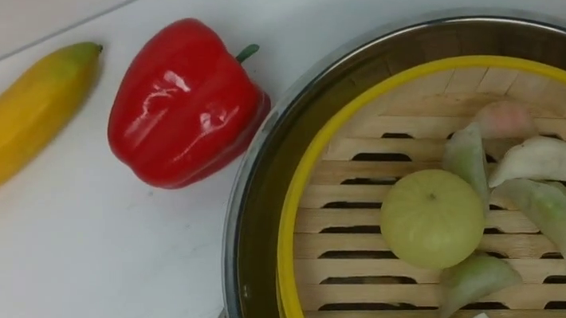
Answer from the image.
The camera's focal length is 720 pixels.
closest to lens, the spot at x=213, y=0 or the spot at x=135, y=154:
spot at x=135, y=154
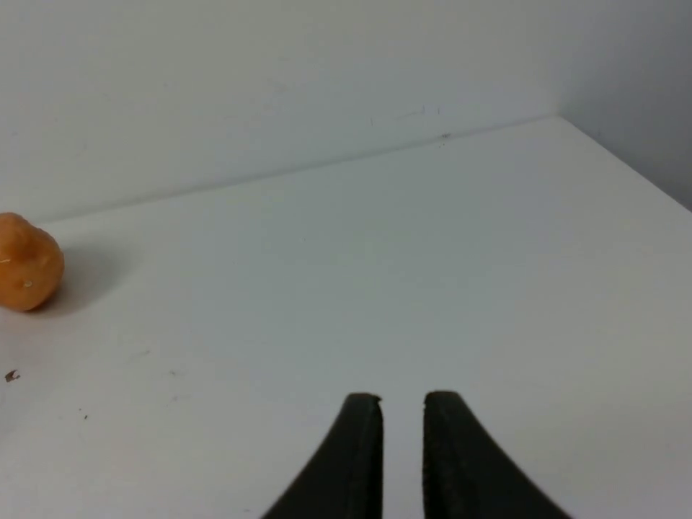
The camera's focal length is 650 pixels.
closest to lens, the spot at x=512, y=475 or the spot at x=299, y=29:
spot at x=512, y=475
